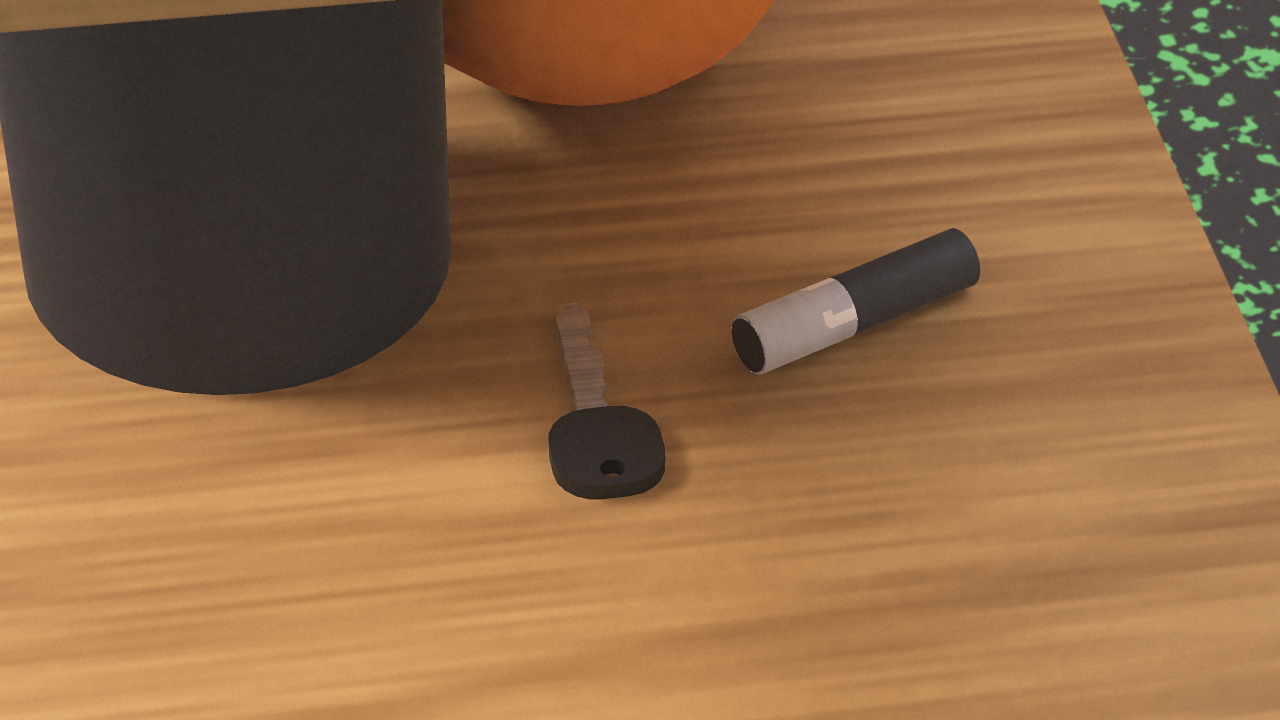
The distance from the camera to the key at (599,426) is 20.2 inches.
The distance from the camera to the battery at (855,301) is 20.8 inches.
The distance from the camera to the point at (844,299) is 20.7 inches.
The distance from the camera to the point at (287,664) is 18.8 inches.
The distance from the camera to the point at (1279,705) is 18.6 inches.
